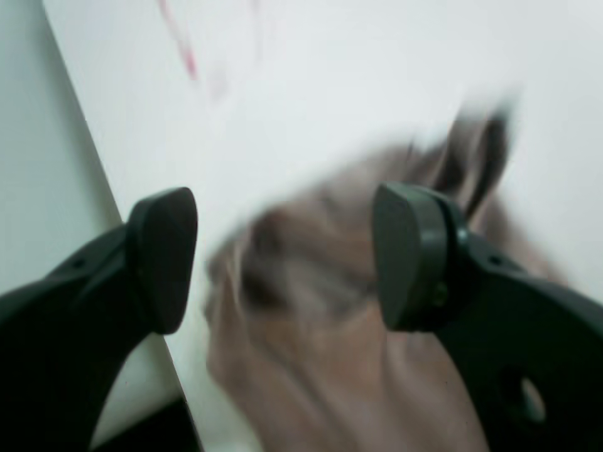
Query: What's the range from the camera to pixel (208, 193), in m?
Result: 0.281
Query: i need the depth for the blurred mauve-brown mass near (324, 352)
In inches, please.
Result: 9.3
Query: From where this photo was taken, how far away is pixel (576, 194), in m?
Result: 0.168
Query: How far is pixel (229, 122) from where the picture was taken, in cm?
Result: 26.7
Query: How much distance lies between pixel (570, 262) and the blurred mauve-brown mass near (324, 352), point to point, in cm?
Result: 15.2
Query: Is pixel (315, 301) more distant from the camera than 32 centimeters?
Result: No.
